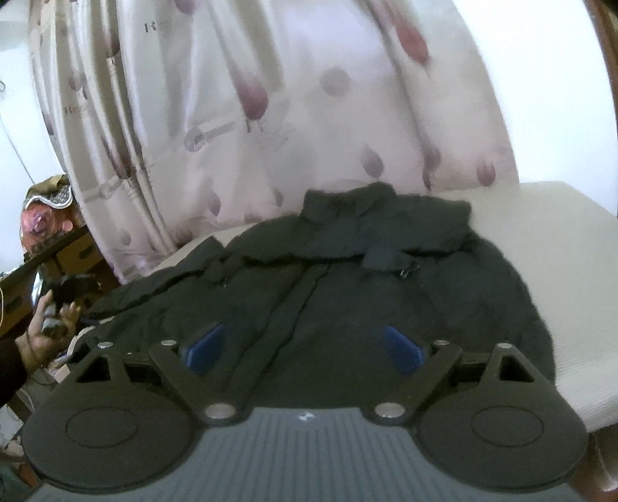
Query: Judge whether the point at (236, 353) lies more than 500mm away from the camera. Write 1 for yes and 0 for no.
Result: 0
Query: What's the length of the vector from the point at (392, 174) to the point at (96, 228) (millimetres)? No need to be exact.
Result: 1205mm
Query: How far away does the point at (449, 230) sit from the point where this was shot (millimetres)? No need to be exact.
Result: 418mm
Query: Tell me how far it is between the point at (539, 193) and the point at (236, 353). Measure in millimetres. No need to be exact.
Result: 735mm
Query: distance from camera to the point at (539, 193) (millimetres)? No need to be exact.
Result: 509mm
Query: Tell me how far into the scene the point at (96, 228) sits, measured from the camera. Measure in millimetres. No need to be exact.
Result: 1041mm
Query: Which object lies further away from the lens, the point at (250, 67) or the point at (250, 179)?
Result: The point at (250, 179)
